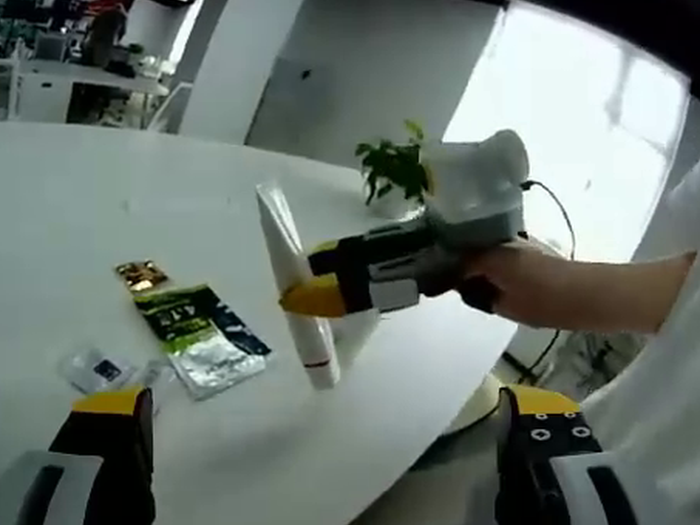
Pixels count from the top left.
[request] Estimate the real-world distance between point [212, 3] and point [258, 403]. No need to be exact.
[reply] Approximately 322 centimetres.
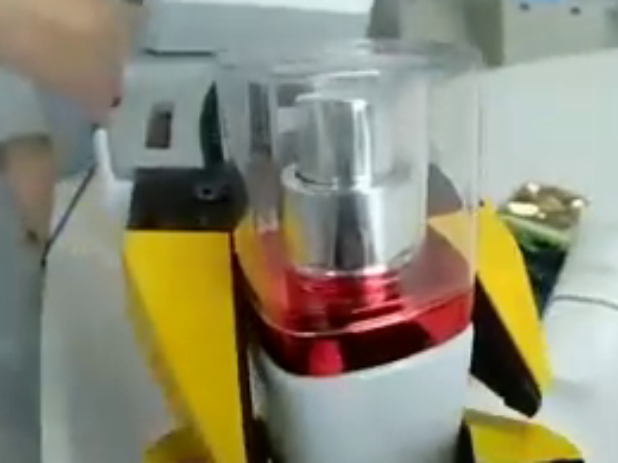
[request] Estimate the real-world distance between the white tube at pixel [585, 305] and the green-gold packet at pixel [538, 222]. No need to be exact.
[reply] Approximately 14 centimetres.
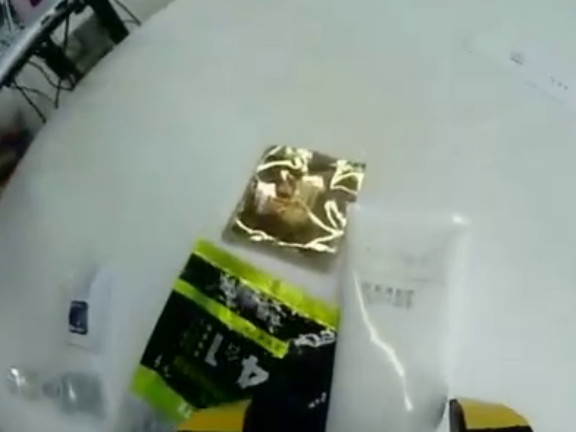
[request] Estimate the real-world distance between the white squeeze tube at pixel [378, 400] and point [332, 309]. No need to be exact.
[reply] Approximately 5 centimetres.
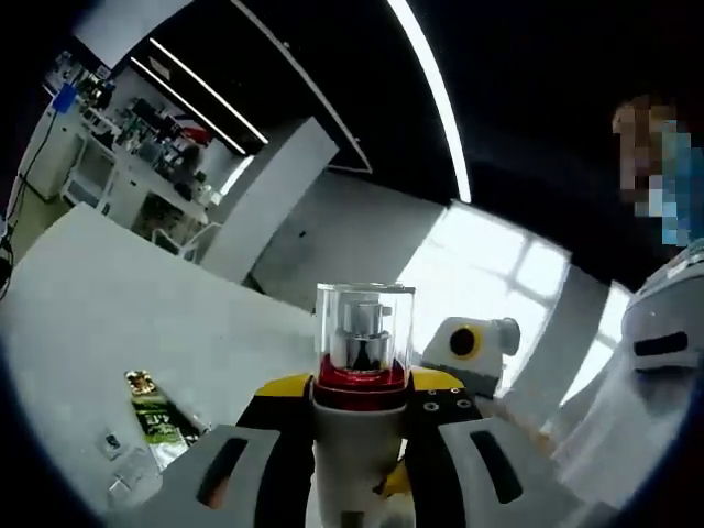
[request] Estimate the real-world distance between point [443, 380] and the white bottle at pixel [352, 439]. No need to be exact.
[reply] Approximately 5 centimetres.
